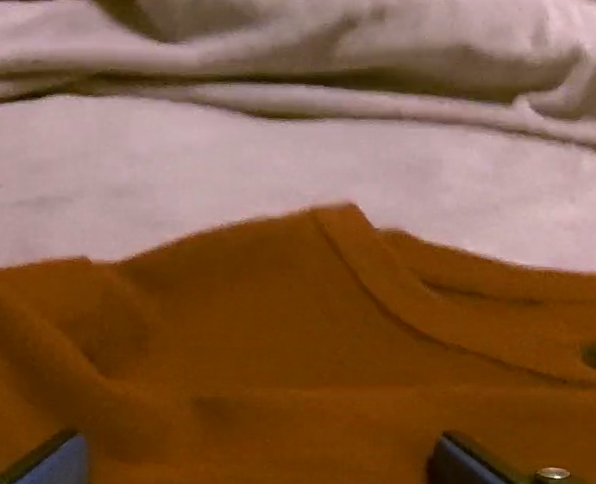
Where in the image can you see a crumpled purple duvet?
[333,41]

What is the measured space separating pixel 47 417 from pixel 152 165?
7.38 inches

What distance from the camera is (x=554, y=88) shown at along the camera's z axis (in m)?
0.43

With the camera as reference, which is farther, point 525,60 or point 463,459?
point 525,60

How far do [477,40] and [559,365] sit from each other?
0.995 feet

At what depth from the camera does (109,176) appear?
0.30m

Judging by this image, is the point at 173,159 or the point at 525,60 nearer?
the point at 173,159

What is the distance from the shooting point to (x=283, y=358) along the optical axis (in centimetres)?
18.4

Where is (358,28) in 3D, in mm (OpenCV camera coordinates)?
(45, -156, 411)

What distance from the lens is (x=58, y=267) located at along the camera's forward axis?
206 millimetres

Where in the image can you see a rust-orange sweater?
(333, 377)

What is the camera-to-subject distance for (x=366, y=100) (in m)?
0.41

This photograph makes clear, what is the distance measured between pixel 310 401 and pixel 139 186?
0.542 feet

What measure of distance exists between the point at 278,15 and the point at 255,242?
242 millimetres

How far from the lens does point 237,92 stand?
0.41 meters

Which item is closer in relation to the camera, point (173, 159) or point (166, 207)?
point (166, 207)

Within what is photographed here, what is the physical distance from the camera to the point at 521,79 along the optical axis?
0.42 meters

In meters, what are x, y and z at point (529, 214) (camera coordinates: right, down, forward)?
(0.125, -0.017, 0.303)

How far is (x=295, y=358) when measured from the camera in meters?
0.18
